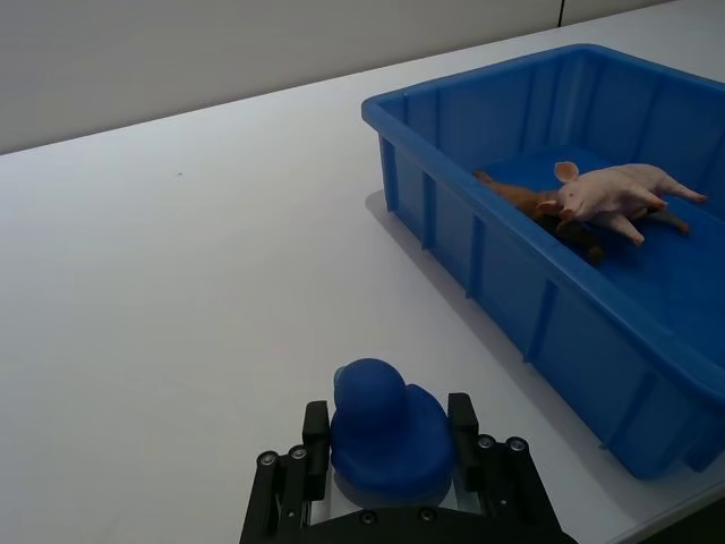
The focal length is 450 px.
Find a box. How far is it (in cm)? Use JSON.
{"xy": [475, 91], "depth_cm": 26.8}
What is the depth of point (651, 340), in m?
0.12
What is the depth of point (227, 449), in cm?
18.6
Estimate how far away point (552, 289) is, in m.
0.16
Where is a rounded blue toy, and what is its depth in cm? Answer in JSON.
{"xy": [391, 436], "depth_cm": 14.1}
